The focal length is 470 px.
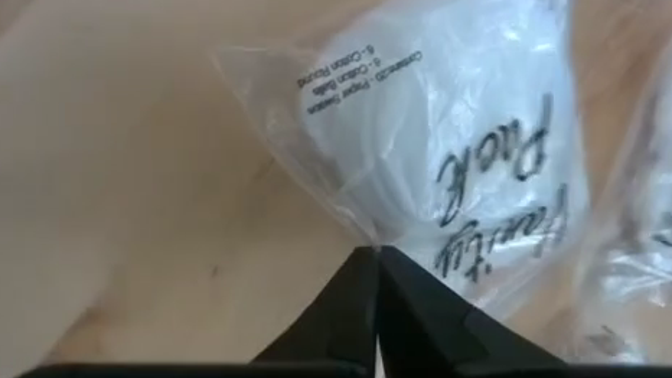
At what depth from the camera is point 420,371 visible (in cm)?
7.1

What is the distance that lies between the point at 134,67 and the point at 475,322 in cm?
7.5

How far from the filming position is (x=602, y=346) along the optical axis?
17.5cm

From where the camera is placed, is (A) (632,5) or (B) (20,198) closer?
(B) (20,198)

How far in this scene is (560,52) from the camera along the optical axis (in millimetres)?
121

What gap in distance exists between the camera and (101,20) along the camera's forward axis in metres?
0.084

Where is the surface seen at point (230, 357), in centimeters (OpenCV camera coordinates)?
(-2.6, 4.1, 11.6)

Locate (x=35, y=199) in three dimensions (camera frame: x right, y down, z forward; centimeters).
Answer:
(-5.7, 0.2, 8.8)

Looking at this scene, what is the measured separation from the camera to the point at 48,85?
8.3 centimetres

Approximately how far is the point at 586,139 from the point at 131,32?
132mm

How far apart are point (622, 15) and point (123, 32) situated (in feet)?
0.451

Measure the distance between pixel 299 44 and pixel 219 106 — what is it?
0.022 m

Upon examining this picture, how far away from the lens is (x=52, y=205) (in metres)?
0.089

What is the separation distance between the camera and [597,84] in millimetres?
142

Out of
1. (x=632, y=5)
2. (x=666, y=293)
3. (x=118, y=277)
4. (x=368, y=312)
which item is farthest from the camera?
(x=666, y=293)

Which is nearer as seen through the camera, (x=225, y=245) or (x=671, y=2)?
(x=225, y=245)

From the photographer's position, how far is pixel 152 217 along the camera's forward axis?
98mm

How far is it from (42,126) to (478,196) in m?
0.095

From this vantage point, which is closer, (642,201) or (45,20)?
(45,20)

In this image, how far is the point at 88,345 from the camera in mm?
100

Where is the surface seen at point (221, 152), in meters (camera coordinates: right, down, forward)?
(-0.024, -0.008, 0.100)

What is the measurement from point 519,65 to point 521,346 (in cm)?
7.6

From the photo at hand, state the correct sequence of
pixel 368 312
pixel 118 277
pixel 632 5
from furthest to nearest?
pixel 632 5, pixel 118 277, pixel 368 312
